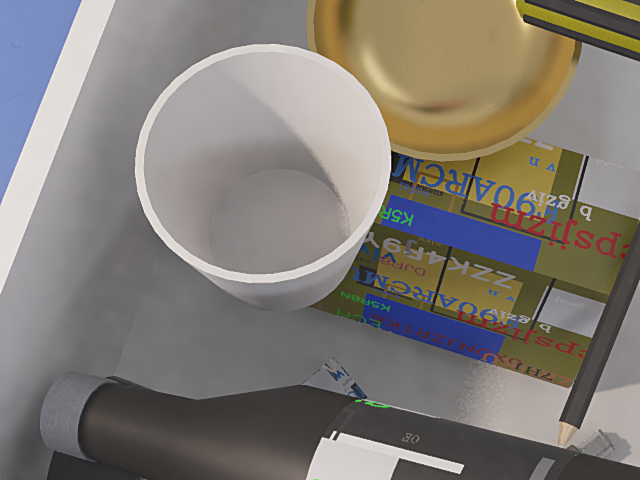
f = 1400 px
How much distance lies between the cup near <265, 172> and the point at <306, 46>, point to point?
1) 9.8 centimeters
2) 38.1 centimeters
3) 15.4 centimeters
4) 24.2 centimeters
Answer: 3)
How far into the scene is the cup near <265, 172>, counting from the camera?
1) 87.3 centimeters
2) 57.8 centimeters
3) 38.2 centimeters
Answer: 2)
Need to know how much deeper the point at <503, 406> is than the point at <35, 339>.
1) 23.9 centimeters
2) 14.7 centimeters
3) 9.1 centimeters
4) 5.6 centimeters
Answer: 2)
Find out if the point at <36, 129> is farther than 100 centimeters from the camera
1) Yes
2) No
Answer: 2)
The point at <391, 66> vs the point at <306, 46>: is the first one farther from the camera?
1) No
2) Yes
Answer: 1)
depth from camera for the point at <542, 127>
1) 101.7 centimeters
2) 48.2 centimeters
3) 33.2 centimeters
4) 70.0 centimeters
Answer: 4)
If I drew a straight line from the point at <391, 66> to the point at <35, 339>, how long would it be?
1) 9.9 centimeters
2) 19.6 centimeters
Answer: 2)
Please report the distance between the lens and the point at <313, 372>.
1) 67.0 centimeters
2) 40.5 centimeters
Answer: 1)
